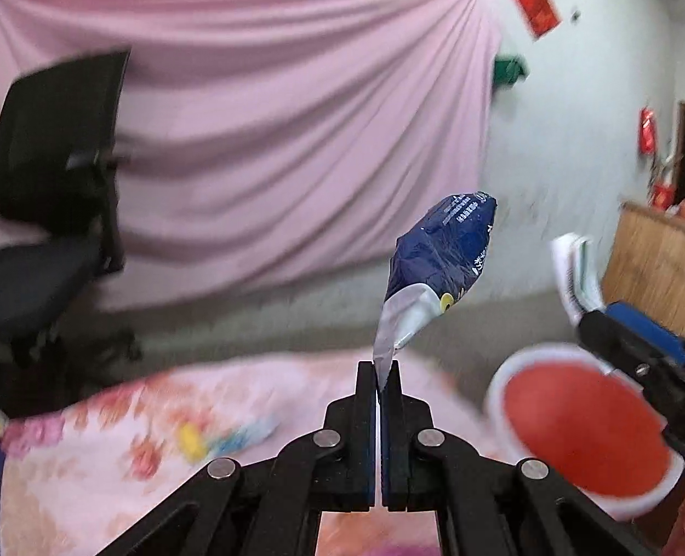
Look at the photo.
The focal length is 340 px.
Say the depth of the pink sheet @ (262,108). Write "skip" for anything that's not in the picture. 84 cm.
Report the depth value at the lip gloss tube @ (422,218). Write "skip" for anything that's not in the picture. skip
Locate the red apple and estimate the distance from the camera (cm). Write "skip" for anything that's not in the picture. skip
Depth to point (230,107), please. 81 cm.
